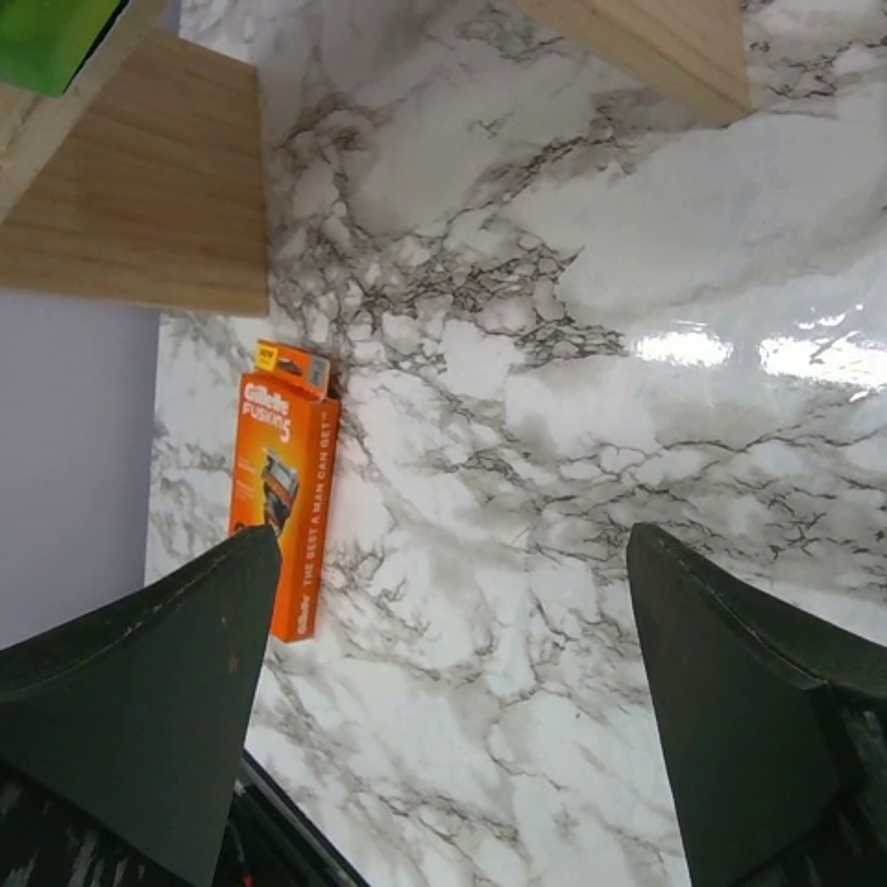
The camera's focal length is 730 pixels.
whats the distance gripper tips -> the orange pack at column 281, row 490 about 38.4 cm
